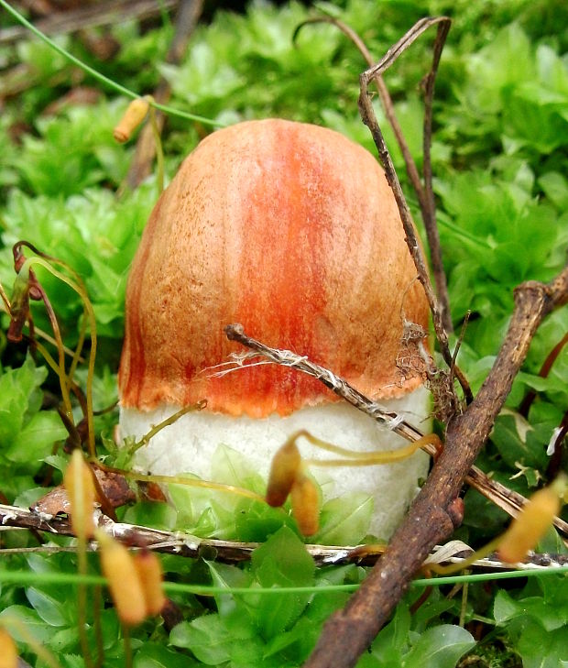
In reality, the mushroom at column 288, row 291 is 20 mm wide.
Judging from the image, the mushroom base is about 21 mm long.
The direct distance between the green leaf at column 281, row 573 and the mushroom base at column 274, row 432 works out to 10 mm.
